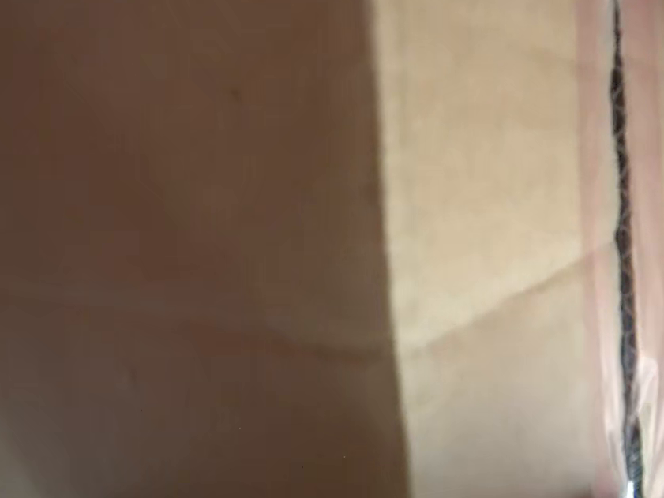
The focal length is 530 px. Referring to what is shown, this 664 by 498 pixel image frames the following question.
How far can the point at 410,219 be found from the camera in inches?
2.02

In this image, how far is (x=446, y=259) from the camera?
0.181ft

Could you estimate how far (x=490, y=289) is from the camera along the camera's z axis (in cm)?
6.0

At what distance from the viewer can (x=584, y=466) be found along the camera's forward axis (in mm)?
80

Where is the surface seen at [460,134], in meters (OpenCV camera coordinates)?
(0.013, -0.011, 0.053)

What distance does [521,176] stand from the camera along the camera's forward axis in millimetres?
61

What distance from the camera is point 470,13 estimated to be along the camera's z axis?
0.05 m

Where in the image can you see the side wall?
(184, 187)

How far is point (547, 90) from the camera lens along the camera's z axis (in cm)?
6.3

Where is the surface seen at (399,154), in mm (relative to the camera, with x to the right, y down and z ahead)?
(6, -8, 49)

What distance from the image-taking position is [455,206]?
0.06 metres
